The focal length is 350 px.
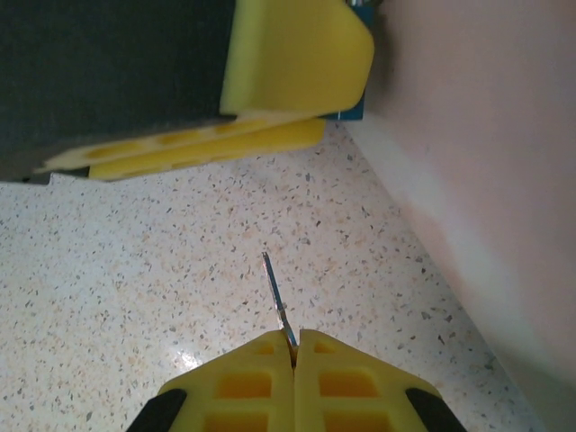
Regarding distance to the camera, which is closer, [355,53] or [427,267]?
[355,53]

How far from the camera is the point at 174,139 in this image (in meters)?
0.060

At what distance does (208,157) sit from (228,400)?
0.195ft

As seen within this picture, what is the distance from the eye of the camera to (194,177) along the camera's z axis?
237 mm

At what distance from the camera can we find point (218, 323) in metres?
0.198

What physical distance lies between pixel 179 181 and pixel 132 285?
7.5cm

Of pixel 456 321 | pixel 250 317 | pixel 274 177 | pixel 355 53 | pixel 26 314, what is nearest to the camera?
pixel 355 53

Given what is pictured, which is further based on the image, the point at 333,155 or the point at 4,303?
the point at 4,303

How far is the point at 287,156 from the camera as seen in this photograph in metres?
0.217

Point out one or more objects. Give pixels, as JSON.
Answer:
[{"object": "key", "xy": [277, 301]}]

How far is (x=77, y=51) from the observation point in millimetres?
46

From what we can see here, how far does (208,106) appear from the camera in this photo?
52 millimetres

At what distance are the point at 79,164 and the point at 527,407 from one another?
0.178 meters

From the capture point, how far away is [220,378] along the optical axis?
69 mm

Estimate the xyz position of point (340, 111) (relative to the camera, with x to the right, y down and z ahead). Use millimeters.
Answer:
(11, -24, 76)

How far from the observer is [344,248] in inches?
7.37

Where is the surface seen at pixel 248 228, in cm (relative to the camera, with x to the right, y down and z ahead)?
(-2.4, 0.5, 21.0)
